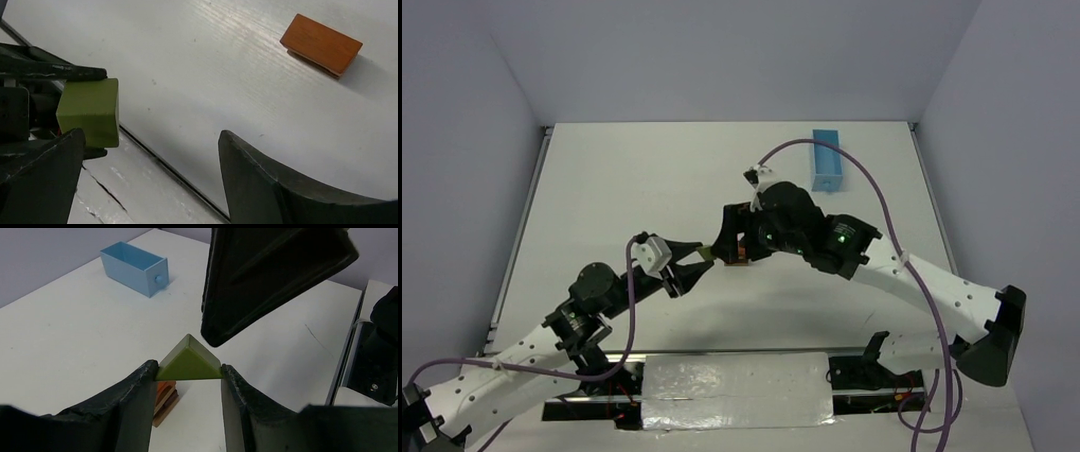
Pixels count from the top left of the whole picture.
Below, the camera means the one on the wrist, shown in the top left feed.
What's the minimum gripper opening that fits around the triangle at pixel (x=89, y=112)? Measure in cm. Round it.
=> Approximately 3 cm.
